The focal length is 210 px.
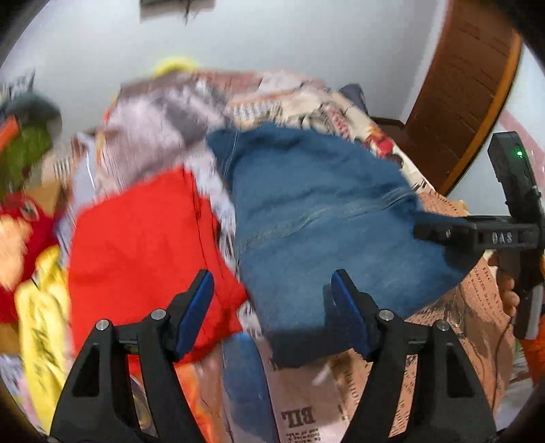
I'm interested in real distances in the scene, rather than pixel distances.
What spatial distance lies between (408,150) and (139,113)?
2.017 m

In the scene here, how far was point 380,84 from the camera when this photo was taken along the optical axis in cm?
135.9

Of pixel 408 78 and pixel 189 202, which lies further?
pixel 408 78

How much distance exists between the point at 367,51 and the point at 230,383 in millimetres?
1871

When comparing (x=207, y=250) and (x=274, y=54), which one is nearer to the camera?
(x=207, y=250)

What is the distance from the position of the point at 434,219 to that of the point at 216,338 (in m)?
0.243

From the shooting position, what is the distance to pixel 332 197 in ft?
0.655

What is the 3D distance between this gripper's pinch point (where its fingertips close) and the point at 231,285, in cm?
9.8

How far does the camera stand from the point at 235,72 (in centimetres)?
50.6

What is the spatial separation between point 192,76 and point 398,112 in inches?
83.59

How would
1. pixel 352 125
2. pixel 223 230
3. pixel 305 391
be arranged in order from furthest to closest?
pixel 352 125 → pixel 223 230 → pixel 305 391

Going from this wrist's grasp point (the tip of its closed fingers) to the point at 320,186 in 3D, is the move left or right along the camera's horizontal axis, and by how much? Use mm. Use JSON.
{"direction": "right", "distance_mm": 49}

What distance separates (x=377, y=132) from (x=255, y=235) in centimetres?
51.6

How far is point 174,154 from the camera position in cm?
34.3

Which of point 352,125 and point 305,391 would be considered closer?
point 305,391

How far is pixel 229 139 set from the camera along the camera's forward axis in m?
0.258

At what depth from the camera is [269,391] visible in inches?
5.61

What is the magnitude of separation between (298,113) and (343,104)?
20.2cm

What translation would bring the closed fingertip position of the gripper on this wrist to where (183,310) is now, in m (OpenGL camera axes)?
(-0.036, -0.002, 0.057)

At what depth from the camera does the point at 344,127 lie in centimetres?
44.6

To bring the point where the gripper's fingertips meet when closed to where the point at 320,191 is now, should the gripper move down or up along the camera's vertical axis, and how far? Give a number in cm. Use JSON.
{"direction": "up", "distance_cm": 6.3}

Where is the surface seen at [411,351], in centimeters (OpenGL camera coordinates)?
(5.4, -5.1, -5.5)

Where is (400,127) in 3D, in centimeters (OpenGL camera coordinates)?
(138.4, 99.5, -179.3)

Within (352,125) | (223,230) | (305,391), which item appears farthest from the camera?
(352,125)

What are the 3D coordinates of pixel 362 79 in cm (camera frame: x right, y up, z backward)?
(73.2, 113.2, -129.9)

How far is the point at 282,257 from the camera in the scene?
0.169 m

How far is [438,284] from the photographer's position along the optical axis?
125 mm
